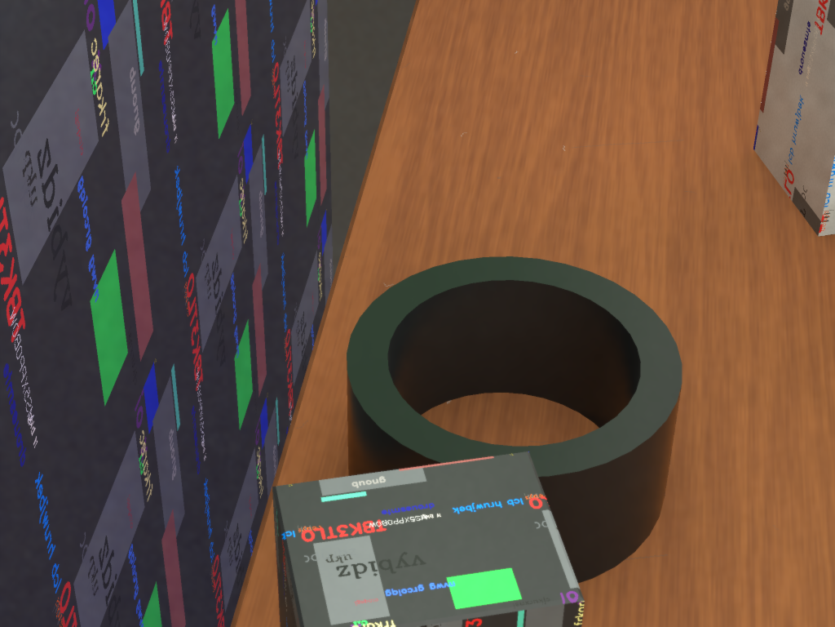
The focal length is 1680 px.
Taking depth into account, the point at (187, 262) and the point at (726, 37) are 612 millimeters apart.
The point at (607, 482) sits 477 millimeters from the camera.
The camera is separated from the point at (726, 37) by 750 millimeters.
